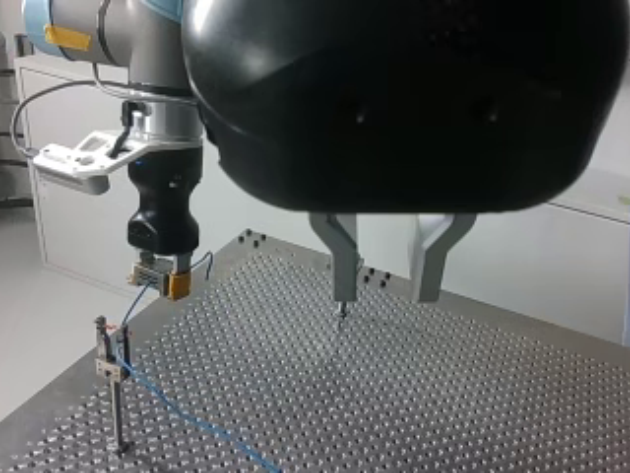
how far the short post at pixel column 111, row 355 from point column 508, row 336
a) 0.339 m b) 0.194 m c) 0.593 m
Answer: c
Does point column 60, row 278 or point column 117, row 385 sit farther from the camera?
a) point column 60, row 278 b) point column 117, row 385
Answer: a
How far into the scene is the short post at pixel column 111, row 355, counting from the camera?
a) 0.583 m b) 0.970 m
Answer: a
